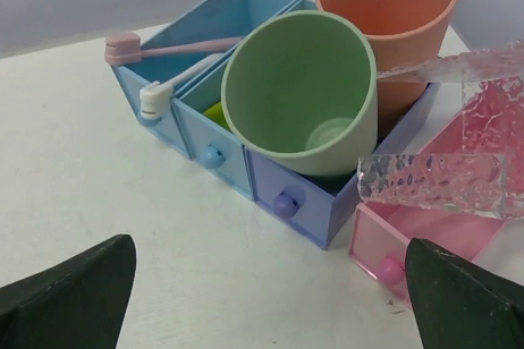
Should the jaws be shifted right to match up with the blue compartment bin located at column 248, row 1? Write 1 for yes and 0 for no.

0

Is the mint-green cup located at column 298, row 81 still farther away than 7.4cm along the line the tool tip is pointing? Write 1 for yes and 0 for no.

1

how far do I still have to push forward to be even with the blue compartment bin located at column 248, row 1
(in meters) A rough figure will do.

0.36m.

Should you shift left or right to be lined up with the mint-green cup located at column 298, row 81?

That's right.

